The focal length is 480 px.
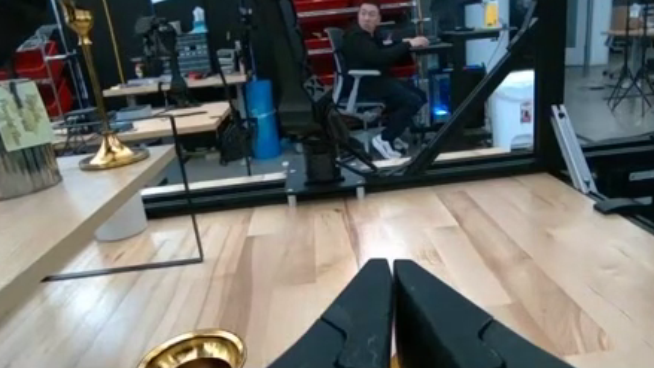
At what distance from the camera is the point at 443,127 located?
76.0 cm

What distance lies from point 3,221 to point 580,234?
55.9 centimetres

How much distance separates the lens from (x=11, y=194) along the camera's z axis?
0.407 metres

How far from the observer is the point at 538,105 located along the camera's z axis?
74.4cm

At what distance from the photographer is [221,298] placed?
50.1 centimetres

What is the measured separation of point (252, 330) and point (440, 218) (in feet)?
1.017

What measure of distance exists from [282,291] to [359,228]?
0.171m

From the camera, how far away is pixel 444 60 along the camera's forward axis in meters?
4.222

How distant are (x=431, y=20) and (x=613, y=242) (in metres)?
4.191

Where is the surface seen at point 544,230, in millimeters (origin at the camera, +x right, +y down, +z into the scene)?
(263, 56, 567)

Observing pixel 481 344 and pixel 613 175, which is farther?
pixel 613 175

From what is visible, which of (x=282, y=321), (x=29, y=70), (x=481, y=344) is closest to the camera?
(x=481, y=344)

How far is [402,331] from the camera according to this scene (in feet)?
0.288

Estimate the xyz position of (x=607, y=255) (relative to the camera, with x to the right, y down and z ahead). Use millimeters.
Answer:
(295, 75, 490)

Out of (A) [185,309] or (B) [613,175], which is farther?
(B) [613,175]

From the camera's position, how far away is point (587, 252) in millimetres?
502

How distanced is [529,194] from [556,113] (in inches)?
5.68

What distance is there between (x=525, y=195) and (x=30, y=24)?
0.616 m

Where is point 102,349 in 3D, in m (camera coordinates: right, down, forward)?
(-0.203, 0.150, 0.437)

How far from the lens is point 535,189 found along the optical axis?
69.9 centimetres

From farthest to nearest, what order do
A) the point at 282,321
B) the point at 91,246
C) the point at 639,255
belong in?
the point at 91,246 > the point at 639,255 > the point at 282,321

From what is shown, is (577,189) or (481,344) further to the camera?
(577,189)

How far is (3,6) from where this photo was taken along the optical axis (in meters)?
0.392
